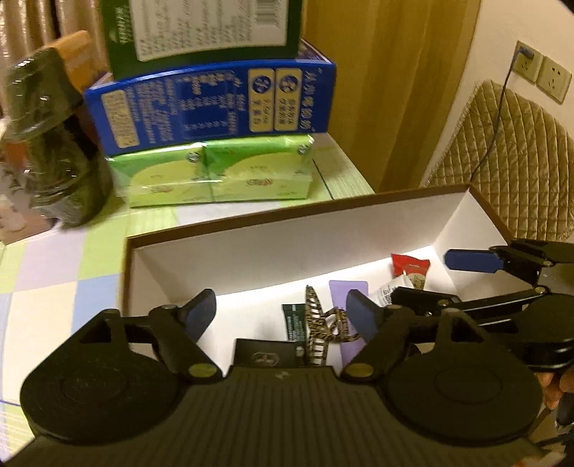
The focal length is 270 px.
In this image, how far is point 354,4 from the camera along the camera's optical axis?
1.145 ft

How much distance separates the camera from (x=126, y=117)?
242 millimetres

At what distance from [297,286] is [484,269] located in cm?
18.8

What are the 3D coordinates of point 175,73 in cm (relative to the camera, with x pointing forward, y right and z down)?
(21.9, -10.6, -15.5)

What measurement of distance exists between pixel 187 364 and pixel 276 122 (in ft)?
0.90

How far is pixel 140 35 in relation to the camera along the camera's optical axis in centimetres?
18.1

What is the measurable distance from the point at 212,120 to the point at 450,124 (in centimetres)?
71.5

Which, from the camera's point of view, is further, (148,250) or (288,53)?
(288,53)

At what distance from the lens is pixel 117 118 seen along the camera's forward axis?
0.24 meters

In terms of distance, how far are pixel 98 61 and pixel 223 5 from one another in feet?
0.71

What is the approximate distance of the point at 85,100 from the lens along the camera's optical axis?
214mm

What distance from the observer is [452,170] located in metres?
0.61

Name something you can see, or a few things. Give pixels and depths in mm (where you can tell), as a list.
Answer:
- leopard-print hair clip (323, 323): 248 mm
- dark green packet (293, 322): 259 mm
- lilac card (340, 294)
- checked tablecloth (54, 284): 258 mm

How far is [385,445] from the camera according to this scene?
0.117 ft

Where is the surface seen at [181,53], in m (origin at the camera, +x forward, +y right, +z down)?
(0.209, -0.099, -0.173)

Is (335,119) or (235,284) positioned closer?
(235,284)

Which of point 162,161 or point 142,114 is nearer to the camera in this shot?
point 142,114

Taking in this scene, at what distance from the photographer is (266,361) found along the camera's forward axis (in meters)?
0.16
